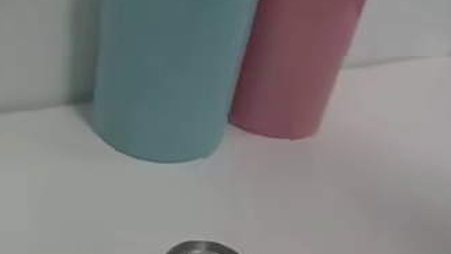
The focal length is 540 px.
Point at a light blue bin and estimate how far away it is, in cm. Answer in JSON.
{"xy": [176, 17], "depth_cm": 48.3}
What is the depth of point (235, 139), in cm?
63.2
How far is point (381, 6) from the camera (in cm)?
83.8
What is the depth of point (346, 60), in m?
0.880
